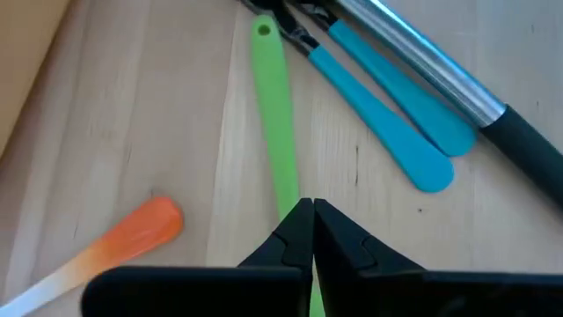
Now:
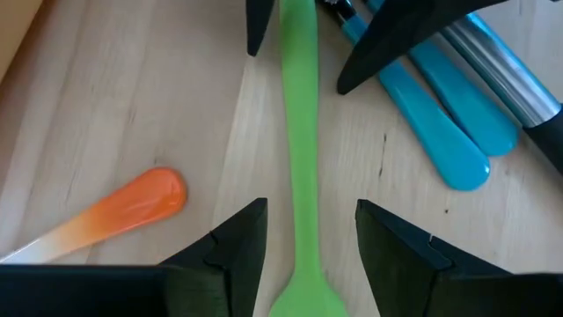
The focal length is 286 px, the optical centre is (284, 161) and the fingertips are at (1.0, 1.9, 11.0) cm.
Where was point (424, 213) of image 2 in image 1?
[400, 215]
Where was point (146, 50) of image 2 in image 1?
[136, 92]
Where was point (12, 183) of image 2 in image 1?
[25, 225]
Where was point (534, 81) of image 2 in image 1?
[480, 87]
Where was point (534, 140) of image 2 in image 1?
[489, 138]
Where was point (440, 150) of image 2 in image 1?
[407, 155]
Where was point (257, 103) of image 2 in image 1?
[239, 131]
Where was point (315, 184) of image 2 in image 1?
[297, 198]
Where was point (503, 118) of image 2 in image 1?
[460, 121]
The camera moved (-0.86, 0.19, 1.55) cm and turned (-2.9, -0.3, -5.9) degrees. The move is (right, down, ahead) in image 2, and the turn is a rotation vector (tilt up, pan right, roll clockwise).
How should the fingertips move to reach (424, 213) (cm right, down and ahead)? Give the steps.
In image 1: (400, 215)
Lens distortion: small
Without the rotation = (400, 215) rotated by (2.9, 0.3, 5.9) degrees = (395, 212)
Disparity in x = 395 - 424 = -29 px
Pixels from centre = 395 - 284 = 111 px
Depth = (focal length * move right - pixels from centre * move ahead) / disparity = (286 * (-0.86) - 111 * 1.55) / (-29) = (-245.96 - 172.05) / (-29) = -418.01 / (-29) = 14.4 cm
Right of the camera = (x - centre x) * depth / focal length = (424 - 284) * 14.4 / 286 = 7.0 cm
Down from the camera = (y - centre y) * depth / focal length = (213 - 161) * 14.4 / 286 = 2.6 cm
Offset = (right, down, depth) - fingertips = (7.0, 2.6, 14.4) - (1.0, 1.9, 11.0) = (6.0, 0.7, 3.4) cm
Between the fingers? no
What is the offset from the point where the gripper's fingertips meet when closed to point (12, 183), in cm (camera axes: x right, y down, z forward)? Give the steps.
In image 1: (25, 225)
Lens distortion: small, but the parallax is too slight for a reliable depth
Depth ~ 13.0 cm
Right of the camera = (x - centre x) * depth / focal length = (12 - 284) * 13.0 / 286 = -12.4 cm
Down from the camera = (y - centre y) * depth / focal length = (183 - 161) * 13.0 / 286 = 1.0 cm
Offset = (right, down, depth) - fingertips = (-12.4, 1.0, 13.0) - (1.0, 1.9, 11.0) = (-13.4, -0.9, 2.0) cm
Between the fingers? no
